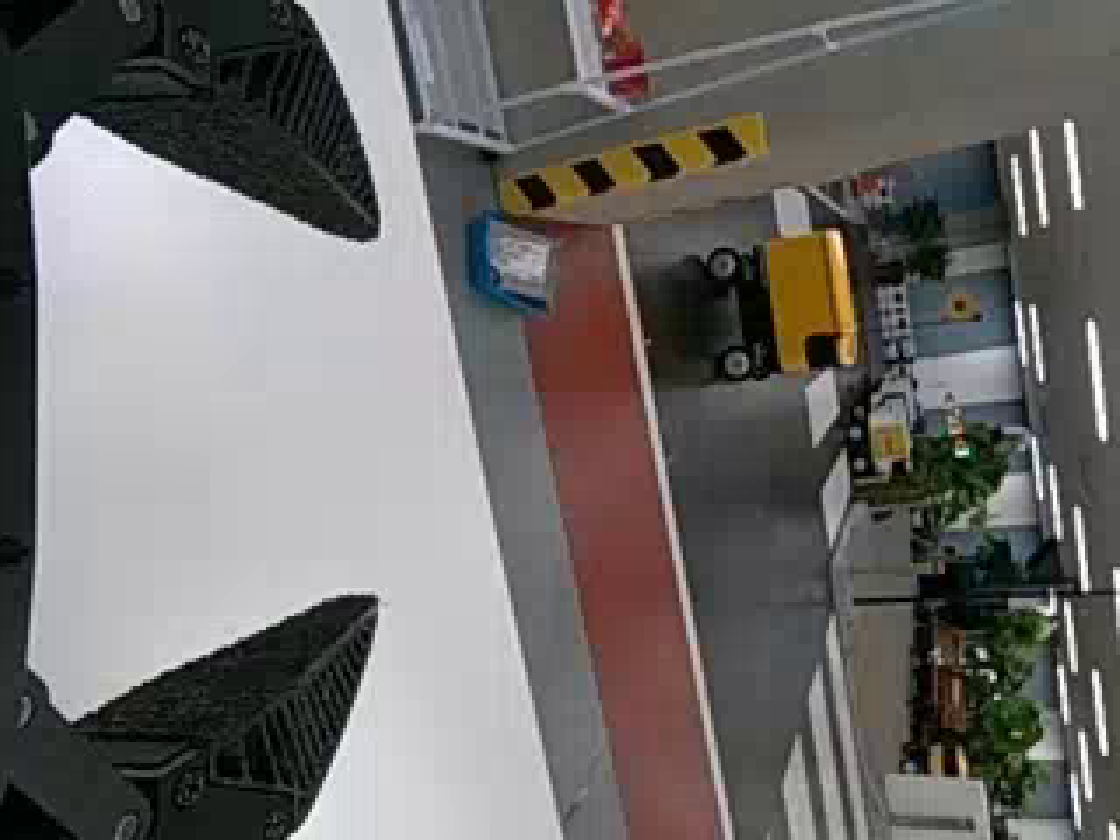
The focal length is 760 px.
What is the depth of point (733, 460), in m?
4.271
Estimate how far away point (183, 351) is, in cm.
37.9
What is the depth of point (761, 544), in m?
4.626
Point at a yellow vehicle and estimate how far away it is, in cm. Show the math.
Location: (789, 281)
Endpoints: (773, 242), (791, 373)
Apparent span = √((791 − 773)² + (373 − 242)²) = 132 px
True span ≈ 70.7 cm
Depth = focal length × true span / apparent span = 760 × 70.7 / 132 = 407.1 cm
